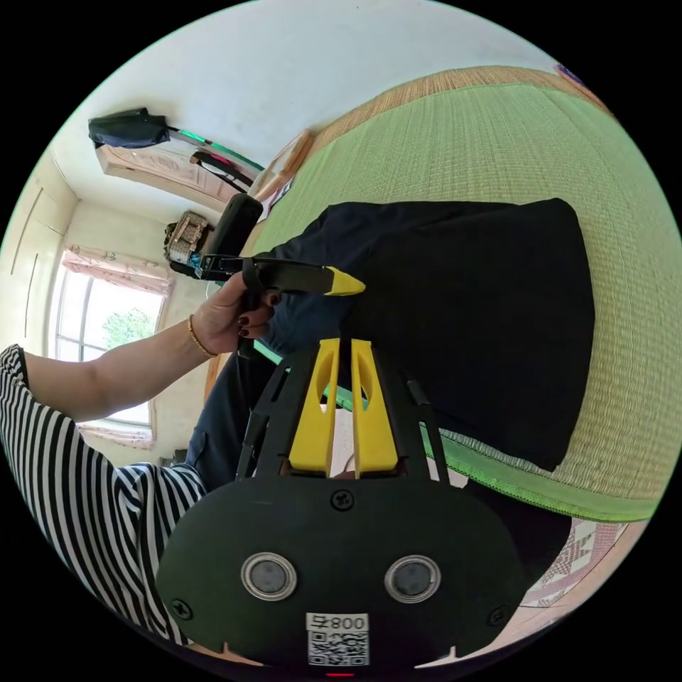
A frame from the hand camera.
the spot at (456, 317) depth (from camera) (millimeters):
143
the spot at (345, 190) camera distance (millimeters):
315
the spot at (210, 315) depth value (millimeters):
177
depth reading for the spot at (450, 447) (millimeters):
131
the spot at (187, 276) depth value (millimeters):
2013
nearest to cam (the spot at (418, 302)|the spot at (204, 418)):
spot at (418, 302)
